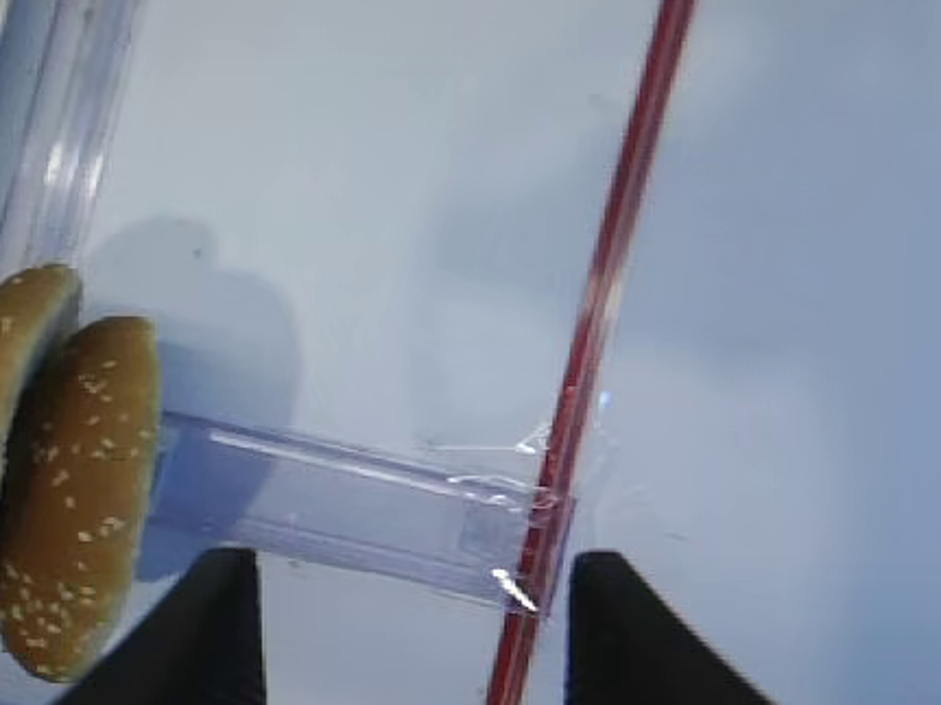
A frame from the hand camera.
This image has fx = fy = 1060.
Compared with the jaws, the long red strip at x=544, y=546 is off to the right.
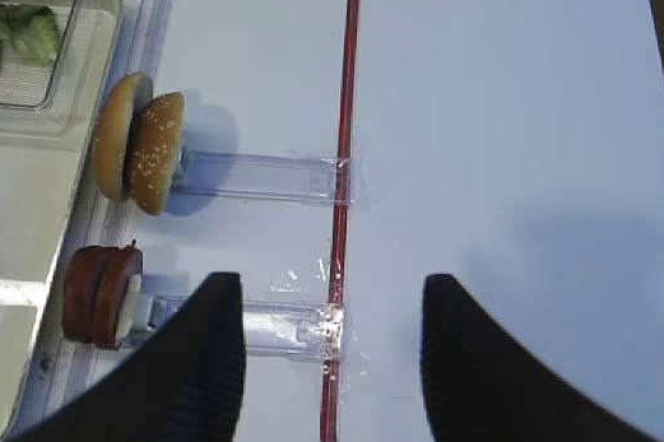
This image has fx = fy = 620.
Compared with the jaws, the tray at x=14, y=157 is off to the left.
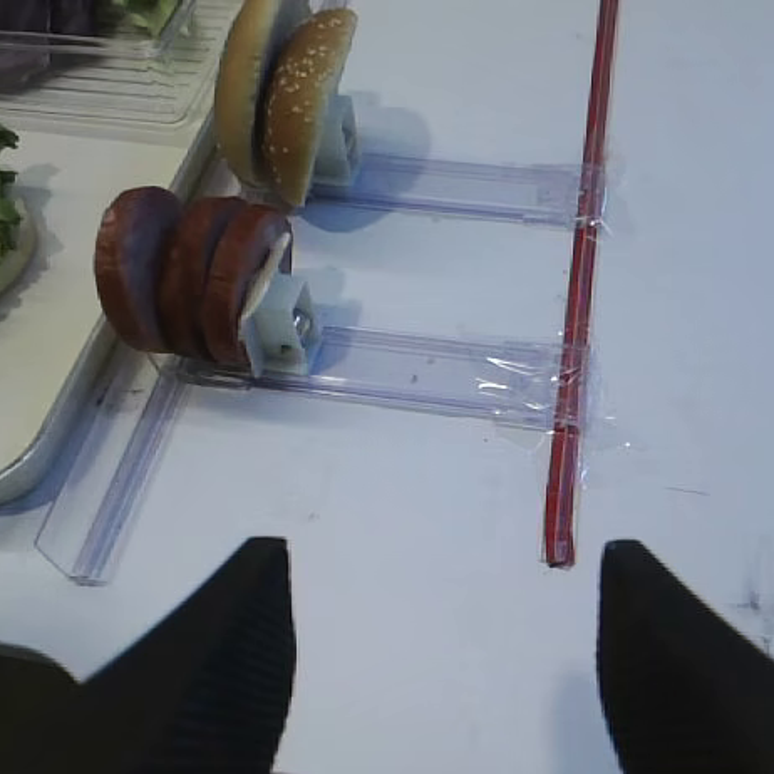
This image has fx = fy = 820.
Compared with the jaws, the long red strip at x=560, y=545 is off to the right.
